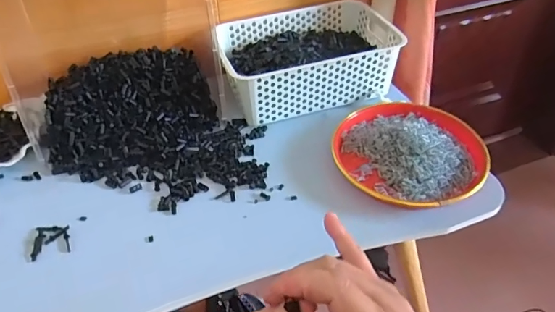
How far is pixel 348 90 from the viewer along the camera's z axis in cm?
74.9

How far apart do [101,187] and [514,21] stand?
5.061ft

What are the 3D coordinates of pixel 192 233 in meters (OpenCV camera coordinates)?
(-0.117, 0.105, 0.583)

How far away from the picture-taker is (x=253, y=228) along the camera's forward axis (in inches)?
23.28

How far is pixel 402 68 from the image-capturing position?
0.876 m

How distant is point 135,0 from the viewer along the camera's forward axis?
0.710 metres

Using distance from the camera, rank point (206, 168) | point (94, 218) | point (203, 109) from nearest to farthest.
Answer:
point (94, 218), point (206, 168), point (203, 109)

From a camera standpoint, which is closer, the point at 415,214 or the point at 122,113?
the point at 415,214

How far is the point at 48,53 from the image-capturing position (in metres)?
0.717

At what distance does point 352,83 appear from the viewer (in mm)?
742

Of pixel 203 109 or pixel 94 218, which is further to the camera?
pixel 203 109

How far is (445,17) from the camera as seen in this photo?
1.349 m

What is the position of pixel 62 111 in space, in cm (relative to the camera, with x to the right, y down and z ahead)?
(-35.2, -7.3, 68.0)

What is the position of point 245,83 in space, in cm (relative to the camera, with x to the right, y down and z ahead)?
(-5.2, -11.7, 67.0)

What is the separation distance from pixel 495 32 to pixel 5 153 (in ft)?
5.354

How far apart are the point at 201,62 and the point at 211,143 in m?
0.208

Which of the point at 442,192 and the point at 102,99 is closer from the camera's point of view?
the point at 442,192

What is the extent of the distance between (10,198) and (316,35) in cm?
60.4

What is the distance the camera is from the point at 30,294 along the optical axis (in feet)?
1.670

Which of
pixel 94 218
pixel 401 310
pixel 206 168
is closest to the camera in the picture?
pixel 401 310

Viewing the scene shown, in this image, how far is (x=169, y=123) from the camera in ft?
2.312

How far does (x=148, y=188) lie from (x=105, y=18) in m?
0.305

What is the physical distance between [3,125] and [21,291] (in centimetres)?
32.6
